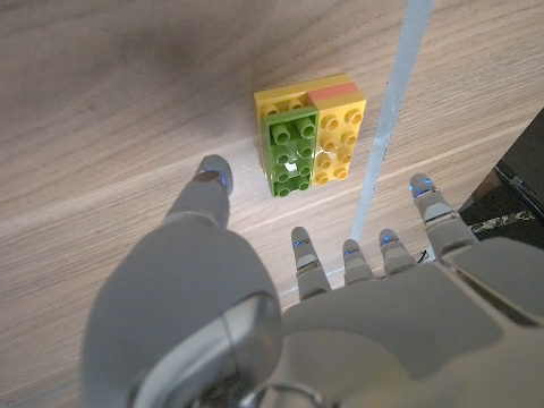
how far apart the point at (105, 22) and the point at (206, 107)
Report lengths in meters.
Answer: ~0.055 m
The point at (56, 143) is it farther from camera than the point at (105, 22)?
Answer: Yes
What's the distance from my viewpoint to the point at (283, 101) in meters?
Answer: ~0.159 m
From where this photo was taken, how far away is the point at (362, 181) in meters?
Answer: ~0.274 m
Tell me the distance between the camera and the point at (206, 107). Report lengths in meters.
Answer: ~0.160 m
Is it more than 0.5 m from the camera to the point at (434, 177)?
Answer: No
